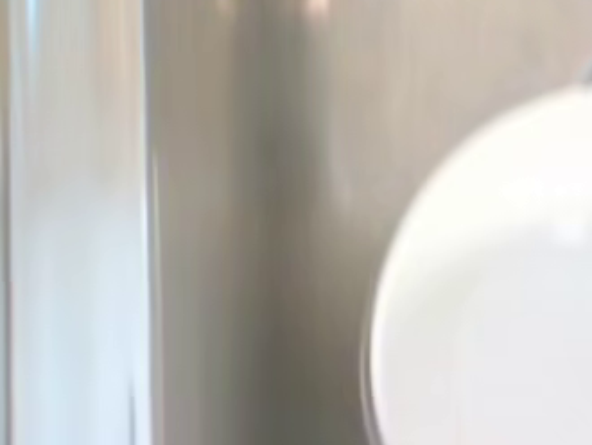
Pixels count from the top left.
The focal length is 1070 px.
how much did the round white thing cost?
can't tell from a photo

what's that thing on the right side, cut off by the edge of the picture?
a round white dish, like a plate or bowl

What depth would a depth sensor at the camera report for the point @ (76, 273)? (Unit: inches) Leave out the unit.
8.8

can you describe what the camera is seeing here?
it's a blurry close-up of a shiny, brownish-grey surface that looks like metal. a round white dish is partly in view on the right, and a pale, shiny vertical strip runs down the left side.

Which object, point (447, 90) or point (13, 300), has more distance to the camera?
point (447, 90)

